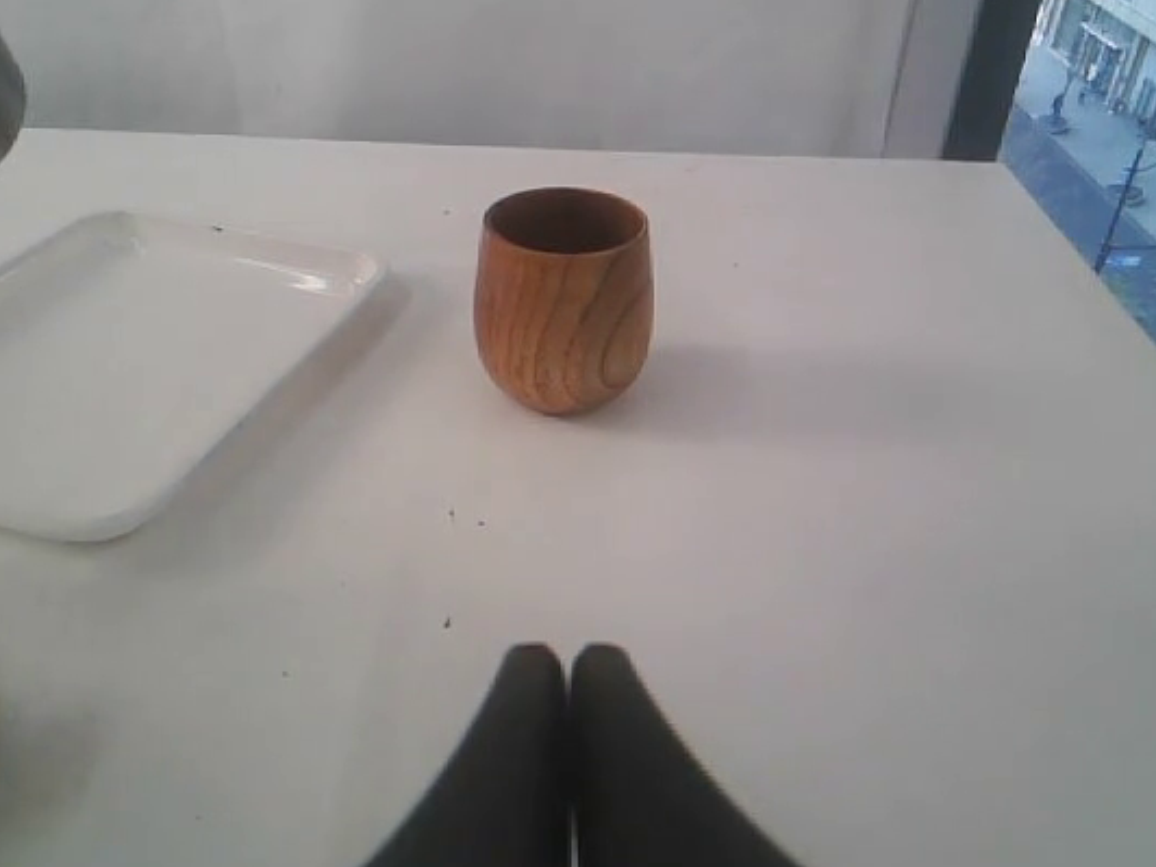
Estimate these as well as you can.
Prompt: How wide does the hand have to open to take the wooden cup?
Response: approximately 7 cm

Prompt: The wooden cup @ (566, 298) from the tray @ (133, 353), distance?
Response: approximately 21 cm

